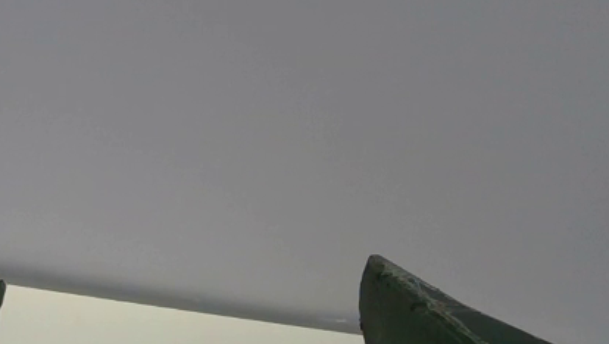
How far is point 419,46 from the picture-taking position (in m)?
0.574

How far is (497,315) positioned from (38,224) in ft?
1.895

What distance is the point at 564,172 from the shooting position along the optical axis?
0.717m

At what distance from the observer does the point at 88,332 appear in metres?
0.605

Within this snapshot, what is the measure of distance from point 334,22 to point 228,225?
0.756ft

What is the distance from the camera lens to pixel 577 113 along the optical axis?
66.9 cm

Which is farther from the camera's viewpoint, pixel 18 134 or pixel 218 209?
pixel 218 209

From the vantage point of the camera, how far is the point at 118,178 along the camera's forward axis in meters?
0.576

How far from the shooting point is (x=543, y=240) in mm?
777

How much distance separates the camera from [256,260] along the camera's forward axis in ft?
2.253

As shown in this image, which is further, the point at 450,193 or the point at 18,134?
the point at 450,193

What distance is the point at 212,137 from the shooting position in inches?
22.66

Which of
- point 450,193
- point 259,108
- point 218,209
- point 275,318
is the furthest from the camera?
point 275,318

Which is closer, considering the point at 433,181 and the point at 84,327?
the point at 84,327

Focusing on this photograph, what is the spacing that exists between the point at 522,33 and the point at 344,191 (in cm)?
21.3

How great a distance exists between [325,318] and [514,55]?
0.362 m

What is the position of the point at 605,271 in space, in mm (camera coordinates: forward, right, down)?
(844, 361, 122)

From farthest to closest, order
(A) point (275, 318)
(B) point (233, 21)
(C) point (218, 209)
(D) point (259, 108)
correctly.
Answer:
(A) point (275, 318), (C) point (218, 209), (D) point (259, 108), (B) point (233, 21)

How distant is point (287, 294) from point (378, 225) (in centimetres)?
13.2

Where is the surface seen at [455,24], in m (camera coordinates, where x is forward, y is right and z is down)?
(0.569, 0.123, -0.124)

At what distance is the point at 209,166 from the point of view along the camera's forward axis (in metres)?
0.595

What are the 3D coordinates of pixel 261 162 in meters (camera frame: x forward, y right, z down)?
(0.607, -0.043, -0.009)

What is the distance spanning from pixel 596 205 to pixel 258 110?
0.416 m
